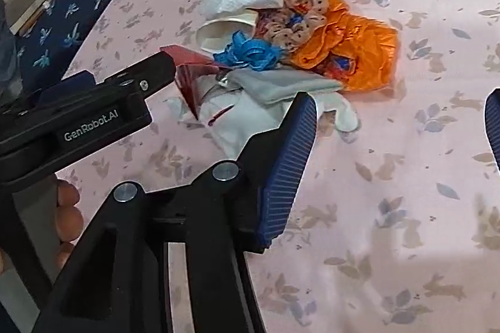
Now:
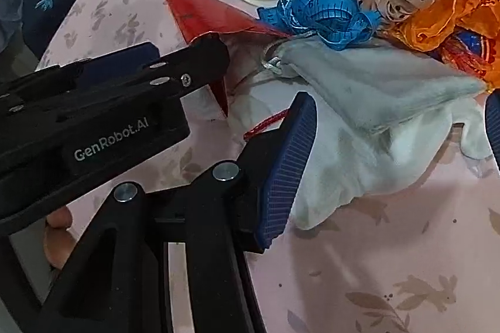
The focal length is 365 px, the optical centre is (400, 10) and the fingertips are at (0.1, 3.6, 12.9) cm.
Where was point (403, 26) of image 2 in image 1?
[295, 54]
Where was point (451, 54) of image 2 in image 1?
[329, 71]
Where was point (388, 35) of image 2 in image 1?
[288, 61]
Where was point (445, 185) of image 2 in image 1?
[327, 148]
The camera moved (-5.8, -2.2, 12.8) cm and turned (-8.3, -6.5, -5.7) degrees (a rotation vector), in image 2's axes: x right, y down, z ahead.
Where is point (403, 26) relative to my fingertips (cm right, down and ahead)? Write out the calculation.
Match in image 1: (295, 54)
Lens distortion: too large to triangulate
Estimated depth: about 18.4 cm
Right of the camera = (x - centre x) * depth / focal length = (403 - 400) * 18.4 / 365 = 0.2 cm
Down from the camera = (y - centre y) * depth / focal length = (26 - 10) * 18.4 / 365 = 0.8 cm
From the fingertips = (right, down, depth) - fingertips = (0.2, 0.8, 18.4) - (0.1, 3.6, 12.9) = (0.1, -2.8, 5.5) cm
Between the fingers? no
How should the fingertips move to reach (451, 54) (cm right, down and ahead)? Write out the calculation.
Match in image 1: (329, 71)
Lens distortion: small
With the camera's turn undone = (329, 71) rotated by (8.3, 6.5, 5.7) degrees = (369, 12)
Disparity in x = 369 - 451 = -82 px
Pixels from centre = 369 - 400 = -31 px
Depth = (focal length * move right - pixels from centre * move ahead) / disparity = (365 * (-5.8) - (-31) * 12.8) / (-82) = (-2117 - (-396.8)) / (-82) = -1720.2 / (-82) = 21.0 cm
Right of the camera = (x - centre x) * depth / focal length = (451 - 400) * 21.0 / 365 = 2.9 cm
Down from the camera = (y - centre y) * depth / focal length = (54 - 10) * 21.0 / 365 = 2.5 cm
From the fingertips = (right, down, depth) - fingertips = (2.9, 2.5, 21.0) - (0.1, 3.6, 12.9) = (2.8, -1.1, 8.1) cm
Between the fingers? no
